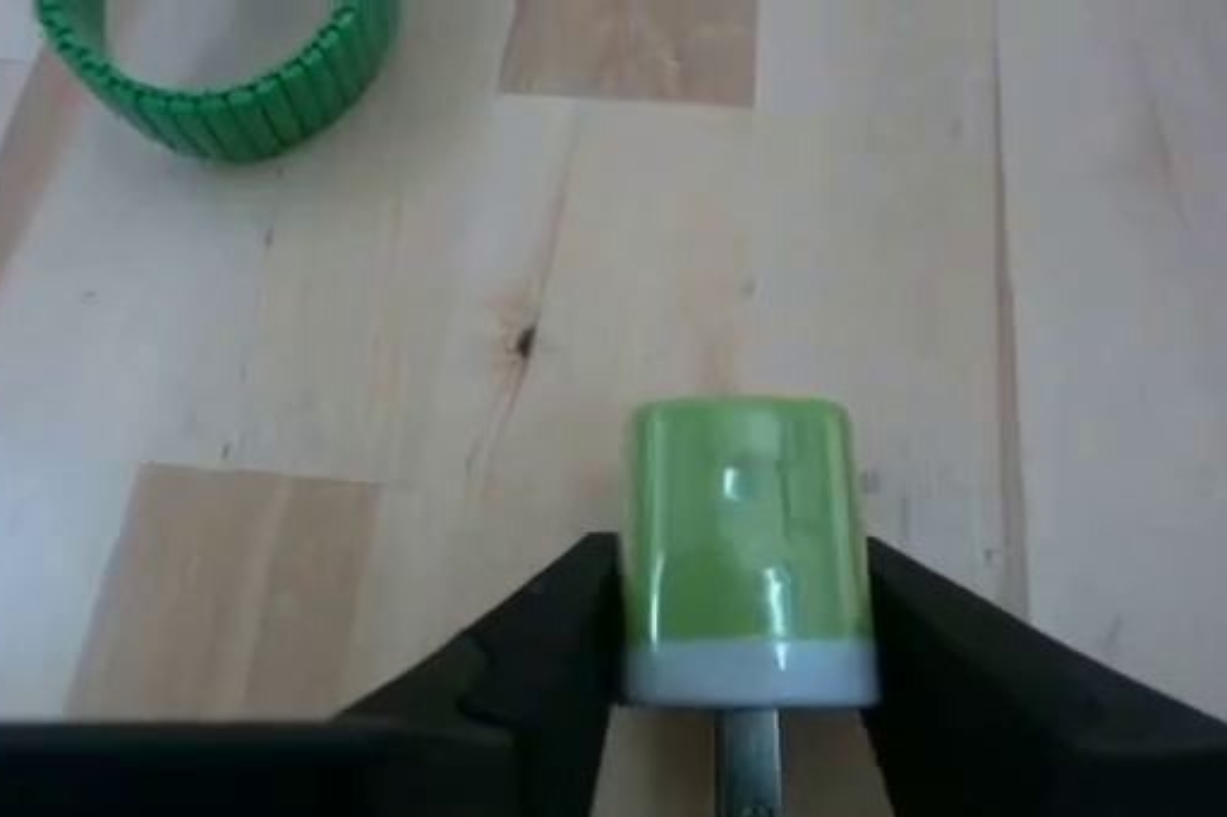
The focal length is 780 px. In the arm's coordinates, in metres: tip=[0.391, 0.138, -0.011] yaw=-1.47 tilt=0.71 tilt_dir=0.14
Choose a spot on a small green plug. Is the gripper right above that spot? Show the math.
Small green plug: at (741, 540)
Where the gripper would land: (734, 568)
Error right in the picture ≈ -0.001 m
Error up in the picture ≈ -0.002 m
Picture right, in the arm's axes = (cos(yaw), sin(yaw)) = (cos(-1.47), sin(-1.47)) = (0.101, -0.995)
Picture up, in the arm's axes = (-sin(yaw), cos(yaw)) = (0.995, 0.101)
Move = error right × picture right + error up × picture up = -0.001 × (0.101, -0.995) + (-0.002) × (0.995, 0.101) = (-0.002, 0.001) m
New position = tip + move = (0.391, 0.138) + (-0.002, 0.001) = (0.389, 0.139) m
Length of the move = √((-0.002)² + 0.001²) = 0.002 m
Lined up (within 0.02 m)? 0.002 < 0.02, so yes
